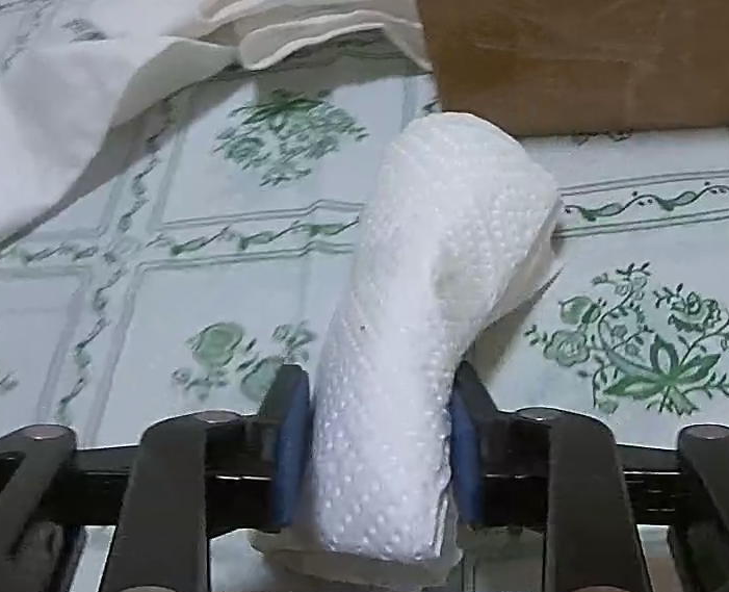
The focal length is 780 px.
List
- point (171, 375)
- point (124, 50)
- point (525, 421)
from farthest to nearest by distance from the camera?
point (124, 50)
point (171, 375)
point (525, 421)

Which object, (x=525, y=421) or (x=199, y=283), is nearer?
(x=525, y=421)

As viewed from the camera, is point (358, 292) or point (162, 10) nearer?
point (358, 292)

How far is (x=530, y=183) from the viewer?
0.561 feet

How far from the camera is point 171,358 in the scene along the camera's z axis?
208 millimetres

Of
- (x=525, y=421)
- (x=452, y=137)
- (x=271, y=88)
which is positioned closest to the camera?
(x=525, y=421)

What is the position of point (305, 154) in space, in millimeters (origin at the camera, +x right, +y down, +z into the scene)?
(-19, -45, 243)

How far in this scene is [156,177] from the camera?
254mm

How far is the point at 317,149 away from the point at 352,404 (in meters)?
0.129

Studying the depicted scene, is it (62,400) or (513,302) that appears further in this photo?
(62,400)

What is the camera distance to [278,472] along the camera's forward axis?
10.5 cm

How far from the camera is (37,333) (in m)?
0.224

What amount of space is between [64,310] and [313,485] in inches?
5.26

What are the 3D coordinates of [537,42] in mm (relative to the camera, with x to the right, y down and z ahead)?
(47, -68, 199)

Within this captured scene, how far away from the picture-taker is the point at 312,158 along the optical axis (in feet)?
0.790

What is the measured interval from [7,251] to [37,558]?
7.75 inches

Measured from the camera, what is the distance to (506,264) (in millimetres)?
162

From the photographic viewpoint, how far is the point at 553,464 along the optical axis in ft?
0.303

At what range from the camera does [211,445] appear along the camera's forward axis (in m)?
0.101

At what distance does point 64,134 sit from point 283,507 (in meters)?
0.198

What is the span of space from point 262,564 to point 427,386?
61 mm

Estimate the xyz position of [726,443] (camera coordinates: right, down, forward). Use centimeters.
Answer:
(4.7, 2.0, 9.3)

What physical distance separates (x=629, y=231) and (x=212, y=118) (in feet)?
0.487
